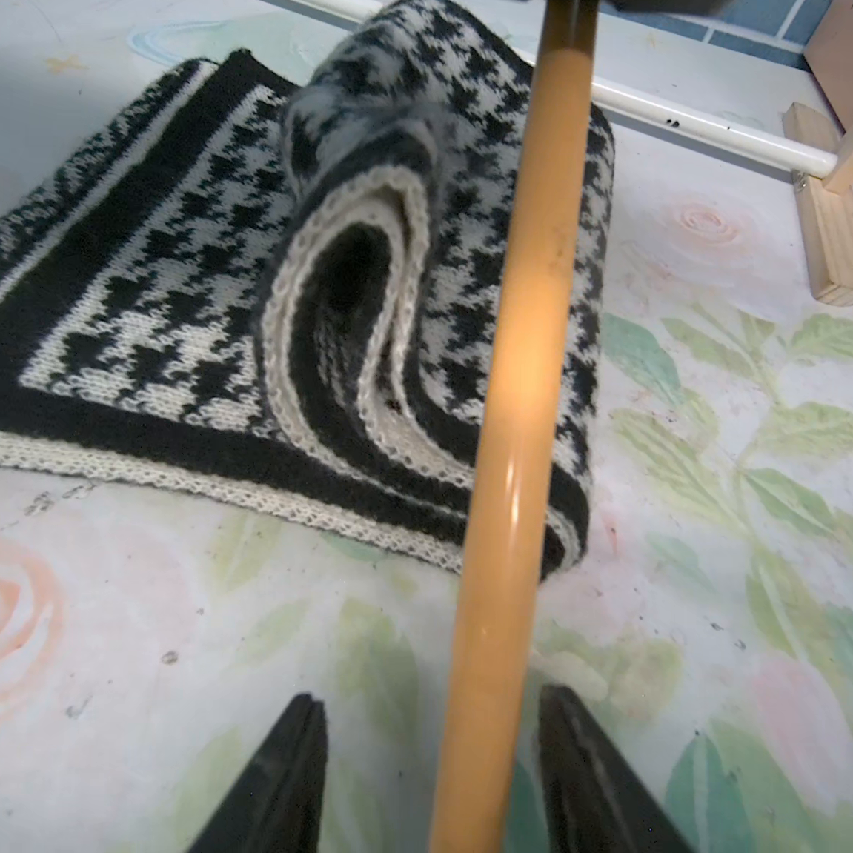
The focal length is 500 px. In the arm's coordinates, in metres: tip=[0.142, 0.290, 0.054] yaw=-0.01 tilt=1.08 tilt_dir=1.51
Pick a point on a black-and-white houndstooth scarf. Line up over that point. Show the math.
Black-and-white houndstooth scarf: at (217, 320)
Going straight down, the gripper lands at: (423, 712)
Offset right in the image ≈ -0.072 m
Offset up in the image ≈ 0.116 m
Image right, in the arm's axes = (cos(yaw), sin(yaw)) = (cos(-0.01), sin(-0.01)) = (1.000, -0.010)
Image up, in the arm's axes = (-sin(yaw), cos(yaw)) = (0.010, 1.000)
Move = offset right * image right + offset up * image up = -0.072 * (1.000, -0.010) + 0.116 * (0.010, 1.000) = (-0.071, 0.117) m
Target = tip + move = (0.142, 0.290) + (-0.071, 0.117) = (0.071, 0.407) m
Length of the move = sqrt((-0.071)^2 + 0.117^2) = 0.137 m
Lined up before the move (within 0.02 m)? 0.137 >= 0.02, so no
